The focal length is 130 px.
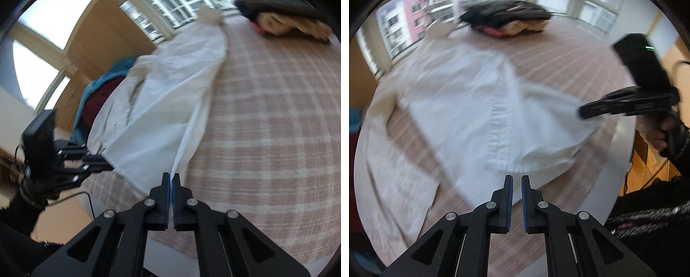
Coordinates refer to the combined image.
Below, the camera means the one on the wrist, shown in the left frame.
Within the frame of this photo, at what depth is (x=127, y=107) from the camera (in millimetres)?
326

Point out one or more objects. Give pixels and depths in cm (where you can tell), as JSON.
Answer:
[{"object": "white shirt", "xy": [166, 102]}, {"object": "checked cloth", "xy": [266, 127], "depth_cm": 12.7}]

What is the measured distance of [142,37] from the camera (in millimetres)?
389

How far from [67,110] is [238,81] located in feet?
3.004

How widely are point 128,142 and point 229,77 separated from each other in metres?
0.197

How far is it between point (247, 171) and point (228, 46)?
26.6cm

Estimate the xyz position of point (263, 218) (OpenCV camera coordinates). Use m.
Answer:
(0.093, 0.077, 0.090)

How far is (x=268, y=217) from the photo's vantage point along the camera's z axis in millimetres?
87

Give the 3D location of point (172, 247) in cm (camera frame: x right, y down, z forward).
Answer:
(0.2, 14.0, 13.2)

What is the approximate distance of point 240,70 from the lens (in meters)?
0.177

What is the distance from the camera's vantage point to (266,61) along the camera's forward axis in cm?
14.9

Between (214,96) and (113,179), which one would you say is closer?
(214,96)

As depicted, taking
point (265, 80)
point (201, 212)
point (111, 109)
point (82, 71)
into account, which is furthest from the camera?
point (82, 71)

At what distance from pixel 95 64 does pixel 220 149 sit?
0.721m

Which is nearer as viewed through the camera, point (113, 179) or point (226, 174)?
point (226, 174)

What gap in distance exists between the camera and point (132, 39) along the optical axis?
0.397 metres

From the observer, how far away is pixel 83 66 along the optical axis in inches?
20.82

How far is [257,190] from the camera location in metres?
0.108
